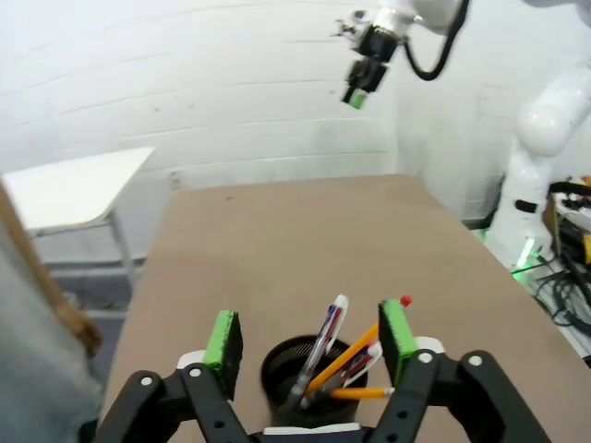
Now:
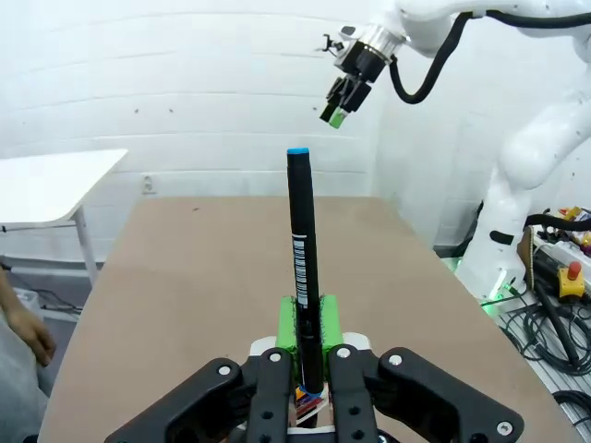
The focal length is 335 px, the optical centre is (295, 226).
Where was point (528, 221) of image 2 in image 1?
[551, 189]
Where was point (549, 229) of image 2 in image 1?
[572, 196]
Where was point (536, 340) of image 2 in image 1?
[565, 306]
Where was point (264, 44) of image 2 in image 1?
[278, 33]
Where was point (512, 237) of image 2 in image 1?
[535, 205]
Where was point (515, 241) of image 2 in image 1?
[539, 209]
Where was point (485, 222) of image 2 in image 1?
[509, 193]
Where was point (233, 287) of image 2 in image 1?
[272, 269]
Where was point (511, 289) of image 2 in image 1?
[538, 257]
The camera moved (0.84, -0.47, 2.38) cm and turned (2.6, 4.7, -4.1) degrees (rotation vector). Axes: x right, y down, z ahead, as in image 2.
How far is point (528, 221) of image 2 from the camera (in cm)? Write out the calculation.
Match in image 1: (551, 189)
Lens distortion: too large to triangulate
Estimated depth ≈ 62.7 cm
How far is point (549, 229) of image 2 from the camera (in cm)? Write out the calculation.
Match in image 1: (572, 196)
Lens distortion: too large to triangulate
Estimated depth ≈ 86.8 cm
